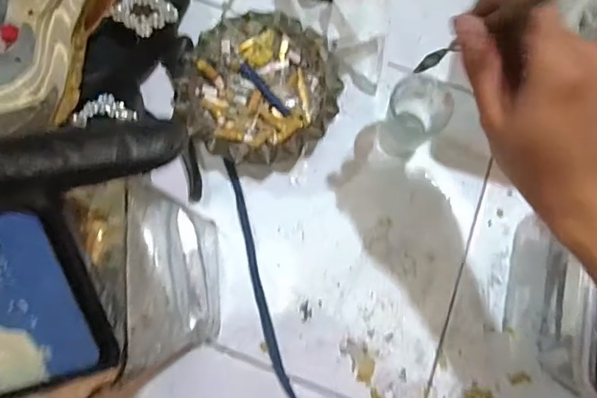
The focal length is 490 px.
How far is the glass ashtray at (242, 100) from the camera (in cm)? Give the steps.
Opposite edges: (174, 90), (343, 90)
True size: about 15.9 cm
Apparent size = 343 - 174 = 169 px
Depth = focal length * true size / apparent size = 490 * 15.9 / 169 = 46.1 cm
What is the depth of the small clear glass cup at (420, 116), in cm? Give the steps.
Opposite edges: (431, 75), (401, 158)
True size: about 7.9 cm
Apparent size = sqrt((431 - 401)^2 + (158 - 75)^2) = 88 px
Depth = focal length * true size / apparent size = 490 * 7.9 / 88 = 44.0 cm
